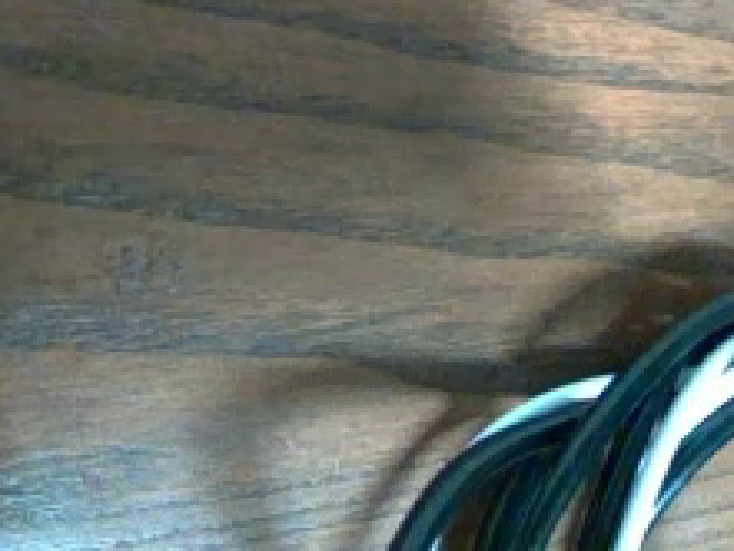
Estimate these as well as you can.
Estimate the camera's range to the spot at (602,406).
[A] 0.14 meters
[B] 0.25 meters
[C] 0.05 meters
[D] 0.08 meters
-> A
What's the distance to the spot at (360,426) from the camera position?
[A] 1.33 meters
[B] 0.14 meters
[C] 0.62 meters
[D] 0.29 meters
-> B
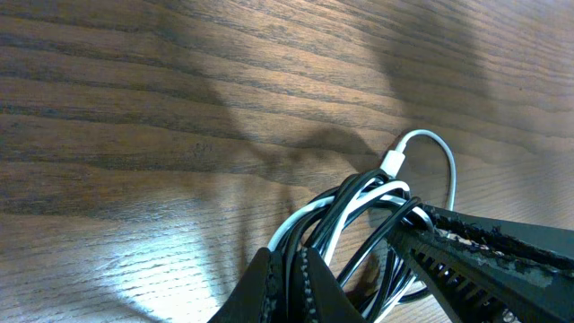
Estimate the camera's range to the spot at (278,126).
[A] 0.14 meters
[B] 0.09 meters
-> A
What's the distance to the spot at (543,223) from the camera position?
[A] 0.18 meters
[B] 0.57 meters
[C] 1.01 meters
[D] 0.32 meters
-> D
